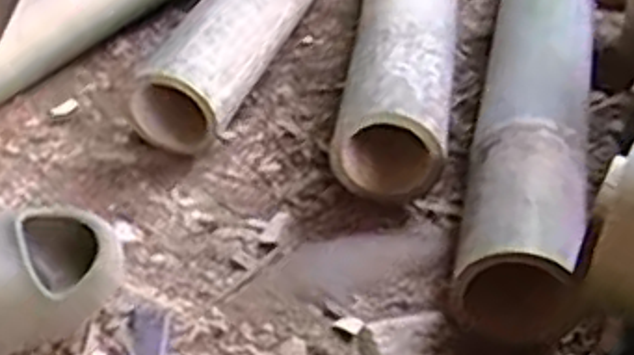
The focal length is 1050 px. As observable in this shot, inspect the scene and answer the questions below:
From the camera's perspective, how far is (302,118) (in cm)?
82.7

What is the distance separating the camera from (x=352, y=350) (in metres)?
0.617

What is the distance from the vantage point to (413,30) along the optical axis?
2.557 feet

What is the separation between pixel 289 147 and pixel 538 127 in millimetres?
207

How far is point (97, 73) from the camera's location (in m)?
0.886

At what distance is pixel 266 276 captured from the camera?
66.9cm

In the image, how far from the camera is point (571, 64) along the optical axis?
74.0cm

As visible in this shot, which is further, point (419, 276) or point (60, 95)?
point (60, 95)

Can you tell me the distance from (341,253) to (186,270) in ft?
0.333

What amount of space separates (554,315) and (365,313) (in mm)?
113

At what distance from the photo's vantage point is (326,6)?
3.219ft

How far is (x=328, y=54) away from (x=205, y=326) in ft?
1.078

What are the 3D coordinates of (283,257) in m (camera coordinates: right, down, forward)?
(-0.022, 0.052, 0.682)

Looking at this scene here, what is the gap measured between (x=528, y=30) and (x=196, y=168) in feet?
0.914

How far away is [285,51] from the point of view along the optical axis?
910mm

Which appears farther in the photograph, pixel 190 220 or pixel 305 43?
pixel 305 43

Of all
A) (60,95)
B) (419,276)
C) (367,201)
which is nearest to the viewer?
(419,276)

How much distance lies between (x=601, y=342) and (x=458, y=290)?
8.6 centimetres

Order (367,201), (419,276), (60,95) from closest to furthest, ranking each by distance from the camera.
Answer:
(419,276), (367,201), (60,95)

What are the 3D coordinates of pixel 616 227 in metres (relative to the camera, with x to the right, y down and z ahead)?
(0.126, 0.021, 0.444)

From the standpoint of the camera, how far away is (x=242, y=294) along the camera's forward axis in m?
0.656

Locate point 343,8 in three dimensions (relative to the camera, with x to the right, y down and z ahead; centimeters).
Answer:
(2.4, -15.5, 96.0)
